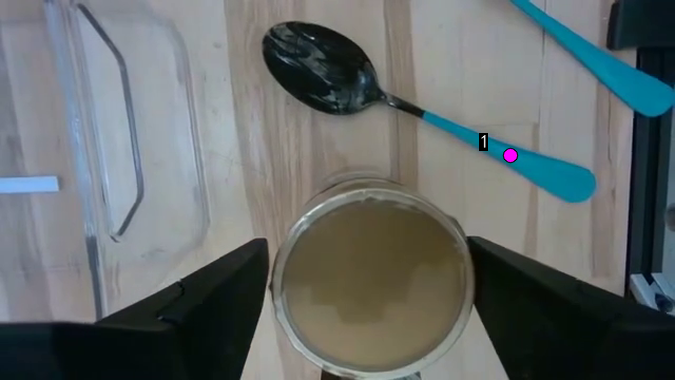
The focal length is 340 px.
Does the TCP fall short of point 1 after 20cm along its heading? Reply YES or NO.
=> NO
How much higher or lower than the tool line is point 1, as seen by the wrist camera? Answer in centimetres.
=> In the gripper frame, the vertical correction needed to align with point 1 is 0.8cm up.
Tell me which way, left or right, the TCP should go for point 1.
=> In this image, point 1 sits on the gripper's right.
